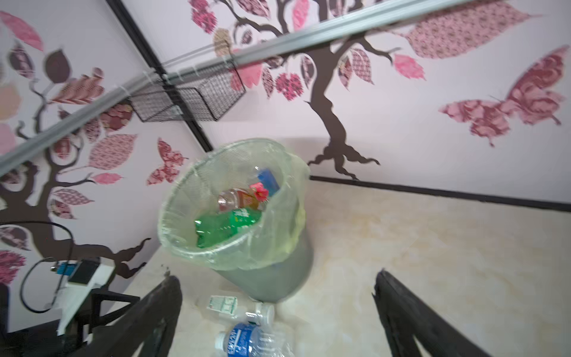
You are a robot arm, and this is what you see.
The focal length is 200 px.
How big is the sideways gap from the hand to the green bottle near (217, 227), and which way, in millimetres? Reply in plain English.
Measured left/right from the fingertips, the green bottle near (217, 227) sits 107 millimetres left.

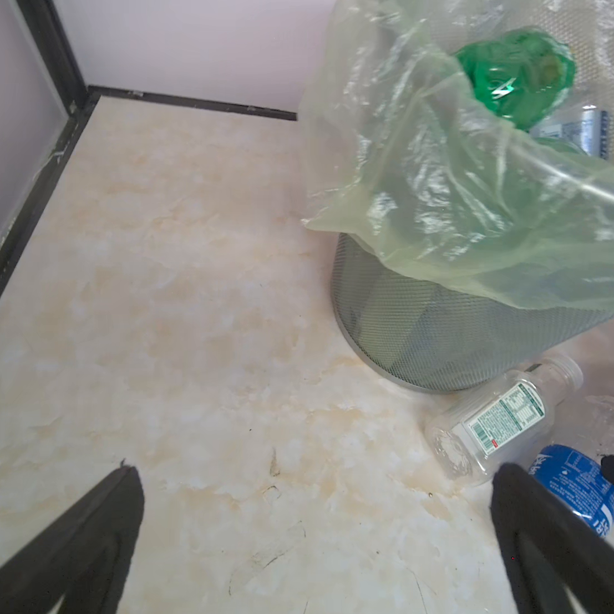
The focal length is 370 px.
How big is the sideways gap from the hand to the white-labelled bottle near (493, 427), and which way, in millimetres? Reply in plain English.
Measured left/right from the fingertips, the white-labelled bottle near (493, 427) sits 155 millimetres right.

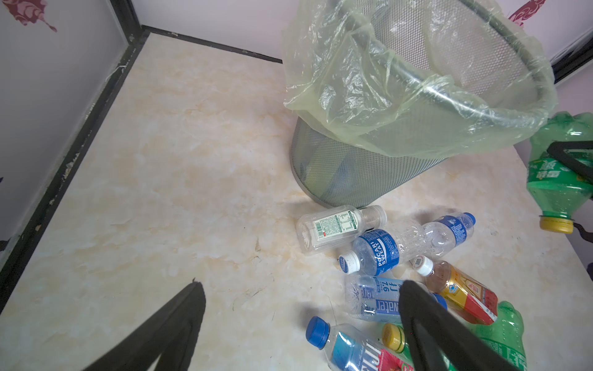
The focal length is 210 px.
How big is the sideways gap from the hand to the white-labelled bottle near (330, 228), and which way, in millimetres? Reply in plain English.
Measured left/right from the fingertips, the white-labelled bottle near (330, 228) sits 52 millimetres right.

